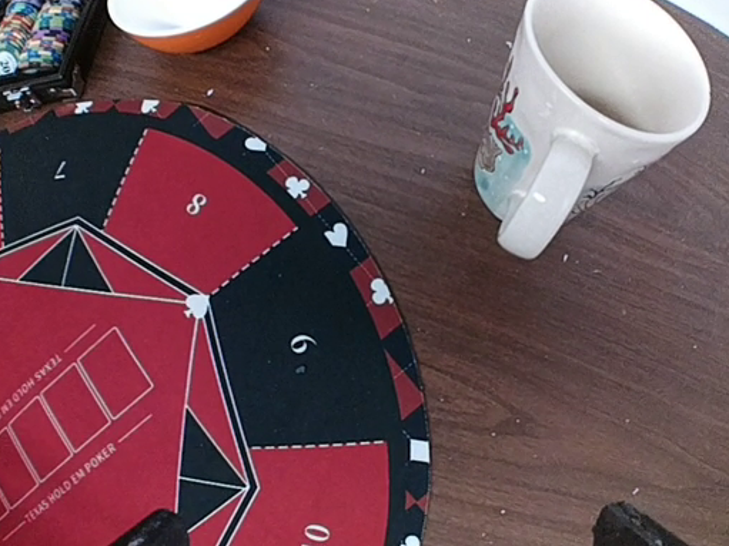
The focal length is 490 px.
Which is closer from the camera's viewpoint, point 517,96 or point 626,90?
point 517,96

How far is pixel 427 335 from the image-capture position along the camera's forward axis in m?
0.276

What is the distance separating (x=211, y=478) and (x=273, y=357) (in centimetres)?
8.0

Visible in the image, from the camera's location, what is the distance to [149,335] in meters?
0.270

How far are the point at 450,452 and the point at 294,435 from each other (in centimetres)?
8.8

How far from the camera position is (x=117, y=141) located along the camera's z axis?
0.992 ft

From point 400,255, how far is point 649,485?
0.222 m

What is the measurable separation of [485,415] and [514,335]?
0.165 feet

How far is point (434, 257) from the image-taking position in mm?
288

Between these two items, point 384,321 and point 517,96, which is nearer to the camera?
point 517,96

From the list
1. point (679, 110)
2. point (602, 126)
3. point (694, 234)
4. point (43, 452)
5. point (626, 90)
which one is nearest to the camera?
point (602, 126)

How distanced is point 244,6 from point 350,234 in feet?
0.550

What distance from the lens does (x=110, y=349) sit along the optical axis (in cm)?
26.7

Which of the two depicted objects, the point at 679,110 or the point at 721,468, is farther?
the point at 721,468

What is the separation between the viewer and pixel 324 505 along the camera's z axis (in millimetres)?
249

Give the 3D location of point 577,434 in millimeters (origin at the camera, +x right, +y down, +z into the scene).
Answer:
(128, 98, 263)

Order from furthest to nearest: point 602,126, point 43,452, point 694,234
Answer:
point 694,234
point 43,452
point 602,126

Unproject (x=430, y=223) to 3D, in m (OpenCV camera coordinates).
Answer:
(0.040, -0.031, 0.294)

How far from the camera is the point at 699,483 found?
9.98 inches

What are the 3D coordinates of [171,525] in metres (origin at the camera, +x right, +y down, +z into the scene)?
(-0.042, 0.054, 0.090)

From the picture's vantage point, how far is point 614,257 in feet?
0.956

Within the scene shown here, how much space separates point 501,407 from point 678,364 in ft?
0.433

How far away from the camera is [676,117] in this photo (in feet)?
0.606
